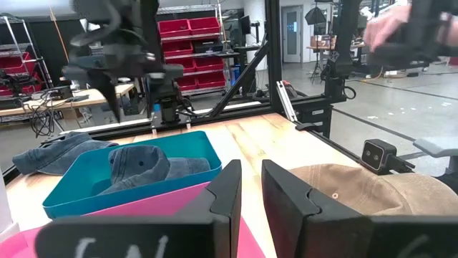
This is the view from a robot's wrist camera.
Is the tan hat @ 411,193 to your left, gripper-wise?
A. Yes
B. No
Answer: B
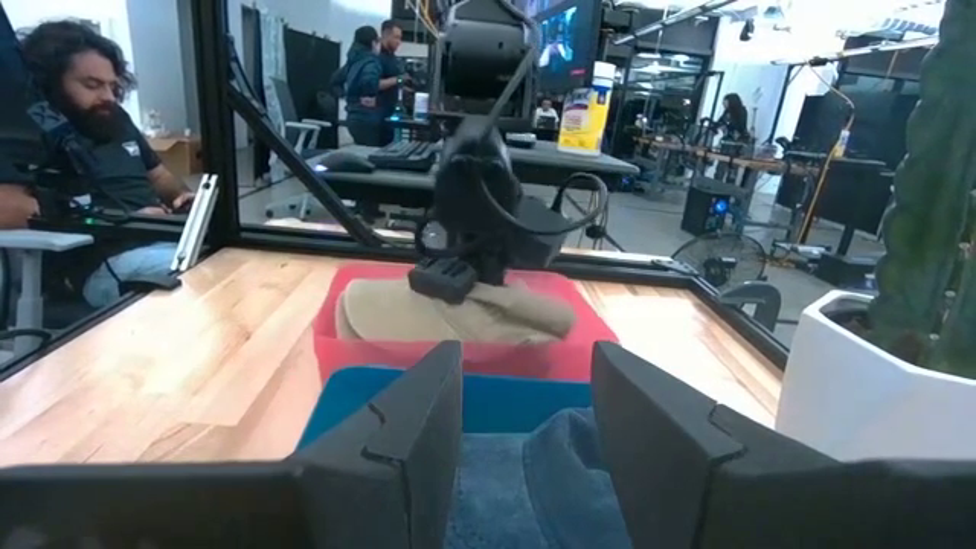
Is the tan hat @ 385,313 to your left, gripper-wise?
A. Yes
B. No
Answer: A
